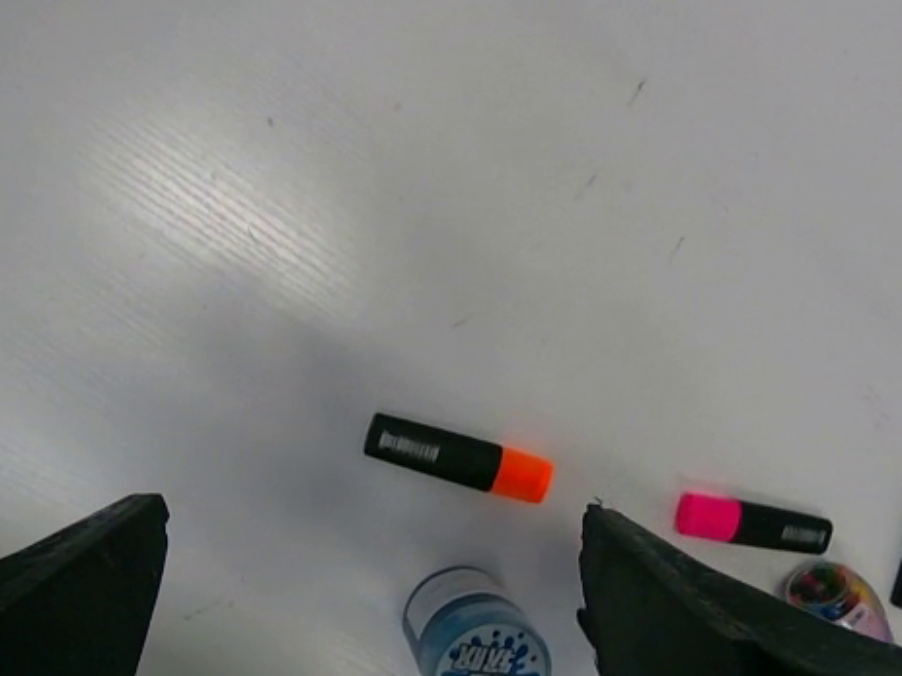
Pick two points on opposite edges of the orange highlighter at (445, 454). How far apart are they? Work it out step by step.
True size ≈ 10.5 cm
Opposite edges: (368, 432), (547, 484)
Size in pixels = √((547 - 368)² + (484 - 432)²) = 186 px
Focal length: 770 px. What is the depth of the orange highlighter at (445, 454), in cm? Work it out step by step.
Distance = focal length × true size / size in pixels = 770 × 10.5 / 186 = 43.5 cm
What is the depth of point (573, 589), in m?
0.460
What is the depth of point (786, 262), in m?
0.446
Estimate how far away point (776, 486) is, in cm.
47.3
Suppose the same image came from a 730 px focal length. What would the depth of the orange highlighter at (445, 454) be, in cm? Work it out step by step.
Distance = focal length × true size / size in pixels = 730 × 10.5 / 186 = 41.2 cm
